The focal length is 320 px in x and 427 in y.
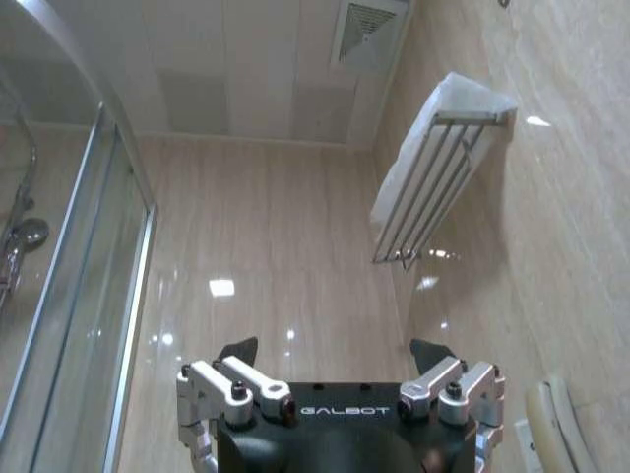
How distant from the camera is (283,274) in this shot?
1426mm

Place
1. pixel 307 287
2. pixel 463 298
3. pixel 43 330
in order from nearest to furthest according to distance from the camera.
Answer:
pixel 43 330, pixel 463 298, pixel 307 287

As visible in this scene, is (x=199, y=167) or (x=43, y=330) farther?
(x=199, y=167)

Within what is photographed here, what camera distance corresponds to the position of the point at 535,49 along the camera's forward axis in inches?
28.86

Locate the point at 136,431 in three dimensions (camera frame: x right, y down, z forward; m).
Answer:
(-0.622, 0.505, 1.095)

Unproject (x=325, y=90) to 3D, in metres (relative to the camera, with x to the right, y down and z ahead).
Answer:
(0.046, -0.535, 1.550)

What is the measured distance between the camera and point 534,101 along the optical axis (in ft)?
2.406

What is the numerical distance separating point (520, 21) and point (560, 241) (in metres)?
0.422

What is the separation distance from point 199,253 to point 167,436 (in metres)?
0.551

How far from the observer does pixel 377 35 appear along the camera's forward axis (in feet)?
4.609

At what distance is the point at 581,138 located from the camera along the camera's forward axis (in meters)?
0.625

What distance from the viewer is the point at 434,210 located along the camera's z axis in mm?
1019

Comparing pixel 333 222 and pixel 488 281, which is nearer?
pixel 488 281

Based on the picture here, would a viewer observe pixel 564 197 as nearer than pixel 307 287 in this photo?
Yes

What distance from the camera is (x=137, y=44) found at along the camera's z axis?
1322mm

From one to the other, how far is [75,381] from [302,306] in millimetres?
796

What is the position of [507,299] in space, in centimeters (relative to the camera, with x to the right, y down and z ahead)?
(49.1, 11.9, 80.7)

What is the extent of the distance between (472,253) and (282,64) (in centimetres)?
101.3

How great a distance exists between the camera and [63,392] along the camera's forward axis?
0.814 metres

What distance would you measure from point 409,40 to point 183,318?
1.282 meters

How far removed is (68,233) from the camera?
0.865 meters

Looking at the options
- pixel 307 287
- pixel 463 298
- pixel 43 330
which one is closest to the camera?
pixel 43 330

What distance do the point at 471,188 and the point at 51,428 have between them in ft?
3.982
